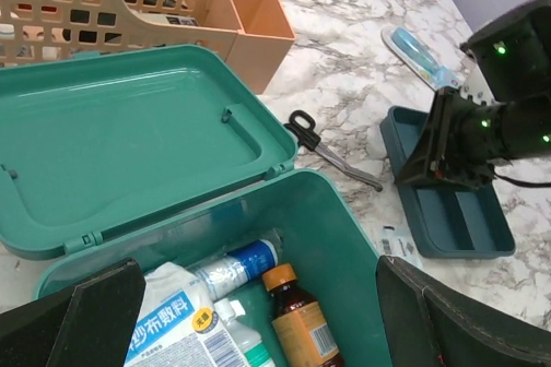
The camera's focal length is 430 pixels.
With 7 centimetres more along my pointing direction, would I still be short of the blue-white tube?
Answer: Yes
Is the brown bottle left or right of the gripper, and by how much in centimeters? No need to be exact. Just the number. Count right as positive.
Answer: 3
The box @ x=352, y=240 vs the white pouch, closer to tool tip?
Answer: white pouch
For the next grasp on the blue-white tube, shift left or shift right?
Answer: left
